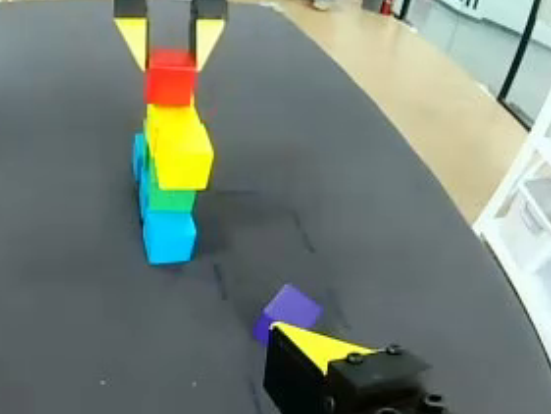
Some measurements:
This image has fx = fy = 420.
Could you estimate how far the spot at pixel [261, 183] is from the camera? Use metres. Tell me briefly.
That's 0.38 meters.
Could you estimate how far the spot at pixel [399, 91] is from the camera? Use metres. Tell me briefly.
That's 2.71 meters.
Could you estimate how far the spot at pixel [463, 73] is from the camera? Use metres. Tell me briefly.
That's 3.57 meters.
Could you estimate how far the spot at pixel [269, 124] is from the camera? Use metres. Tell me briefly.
That's 0.45 meters.
